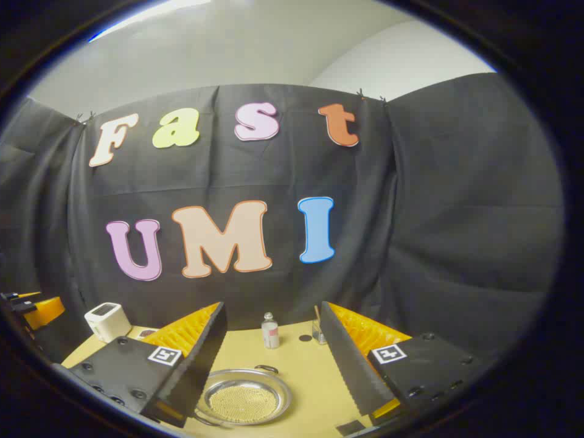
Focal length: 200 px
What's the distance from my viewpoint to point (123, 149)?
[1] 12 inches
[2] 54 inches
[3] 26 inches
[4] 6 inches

3

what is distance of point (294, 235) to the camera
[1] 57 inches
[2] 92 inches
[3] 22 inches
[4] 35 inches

4

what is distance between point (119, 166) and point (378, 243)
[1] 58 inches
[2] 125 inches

1

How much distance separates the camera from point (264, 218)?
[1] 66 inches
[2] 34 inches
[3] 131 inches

2

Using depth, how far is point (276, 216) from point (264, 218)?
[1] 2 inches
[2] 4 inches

1

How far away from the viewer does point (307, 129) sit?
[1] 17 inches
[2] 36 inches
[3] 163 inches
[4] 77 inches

2

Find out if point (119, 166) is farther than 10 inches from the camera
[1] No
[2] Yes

2

